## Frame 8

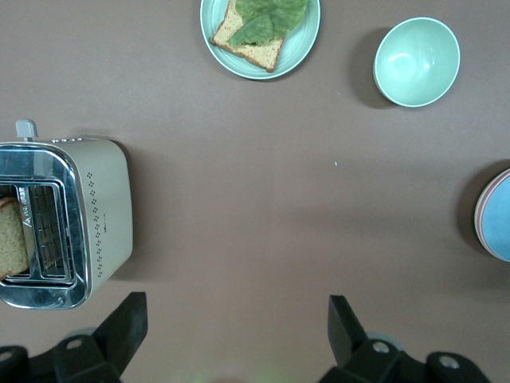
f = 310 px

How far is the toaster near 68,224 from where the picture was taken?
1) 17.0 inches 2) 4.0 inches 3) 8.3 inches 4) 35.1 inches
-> 1
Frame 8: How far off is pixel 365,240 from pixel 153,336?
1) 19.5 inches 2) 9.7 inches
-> 1
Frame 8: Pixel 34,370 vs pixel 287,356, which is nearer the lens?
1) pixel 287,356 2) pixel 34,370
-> 2
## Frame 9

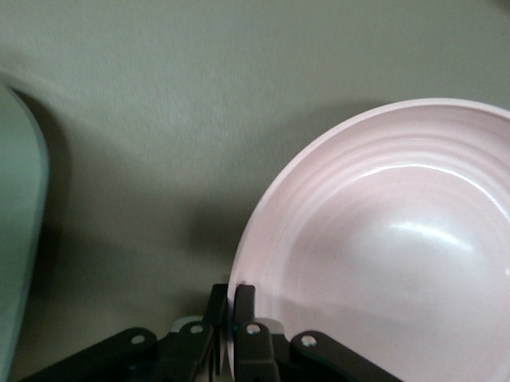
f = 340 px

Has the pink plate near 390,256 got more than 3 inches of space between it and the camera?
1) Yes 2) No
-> 1
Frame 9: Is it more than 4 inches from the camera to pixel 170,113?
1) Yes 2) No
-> 1
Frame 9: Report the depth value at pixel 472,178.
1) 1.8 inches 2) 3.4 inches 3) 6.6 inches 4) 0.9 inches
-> 3
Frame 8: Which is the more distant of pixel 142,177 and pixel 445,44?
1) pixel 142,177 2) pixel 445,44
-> 1
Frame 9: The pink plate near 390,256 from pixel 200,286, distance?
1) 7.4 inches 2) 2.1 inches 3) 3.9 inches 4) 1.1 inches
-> 3
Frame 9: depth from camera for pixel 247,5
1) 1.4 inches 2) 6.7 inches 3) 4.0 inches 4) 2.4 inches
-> 2
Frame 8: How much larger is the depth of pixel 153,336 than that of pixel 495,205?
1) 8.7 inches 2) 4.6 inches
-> 2
